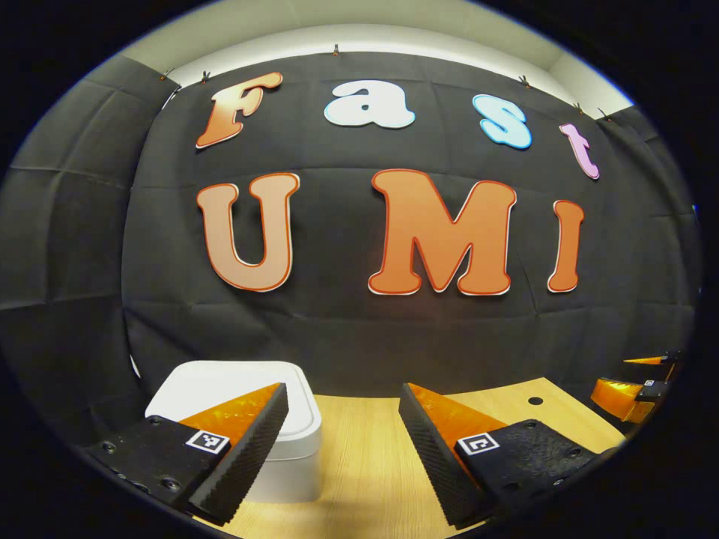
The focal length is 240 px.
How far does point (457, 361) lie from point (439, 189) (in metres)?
0.49

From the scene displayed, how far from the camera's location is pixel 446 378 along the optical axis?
57.8 centimetres

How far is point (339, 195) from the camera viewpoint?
19.79 inches

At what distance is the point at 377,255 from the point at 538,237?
1.406ft

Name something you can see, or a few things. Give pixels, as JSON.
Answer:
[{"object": "wooden desk", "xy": [365, 457]}, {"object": "white garbage bin", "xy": [283, 433]}]

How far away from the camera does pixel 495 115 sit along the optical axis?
17.57 inches

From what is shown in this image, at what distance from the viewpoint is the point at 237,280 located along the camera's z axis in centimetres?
53.4

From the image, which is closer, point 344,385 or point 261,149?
point 261,149

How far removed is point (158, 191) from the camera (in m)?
0.50

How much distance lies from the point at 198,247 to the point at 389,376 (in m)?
0.65

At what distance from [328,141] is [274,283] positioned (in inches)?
15.78

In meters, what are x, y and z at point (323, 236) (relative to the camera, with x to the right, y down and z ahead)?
(-0.078, -0.083, 0.517)

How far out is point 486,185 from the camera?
1.576 ft

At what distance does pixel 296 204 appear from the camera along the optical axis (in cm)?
50.8

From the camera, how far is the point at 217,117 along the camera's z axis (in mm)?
471

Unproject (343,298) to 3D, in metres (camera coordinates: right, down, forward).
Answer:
(-0.036, 0.075, 0.539)

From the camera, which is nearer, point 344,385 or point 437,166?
point 437,166
